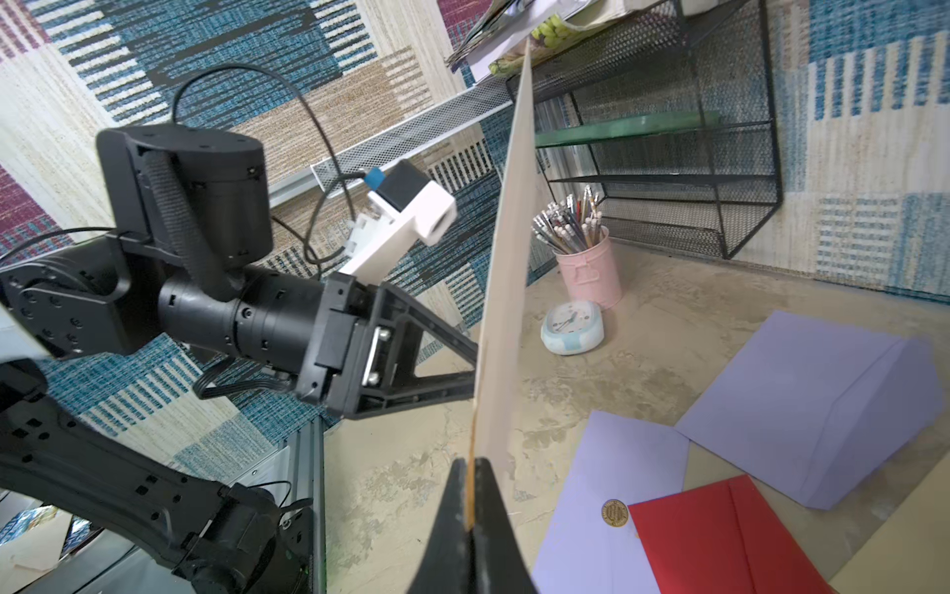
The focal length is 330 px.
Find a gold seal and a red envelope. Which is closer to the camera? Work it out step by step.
Gold seal: at (615, 514), depth ≈ 33.2 cm
Red envelope: at (720, 545), depth ≈ 28.1 cm
Depths: 28.1 < 33.2
Closer to the camera: red envelope
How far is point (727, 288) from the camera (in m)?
0.505
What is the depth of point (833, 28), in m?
0.346
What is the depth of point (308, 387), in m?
0.167
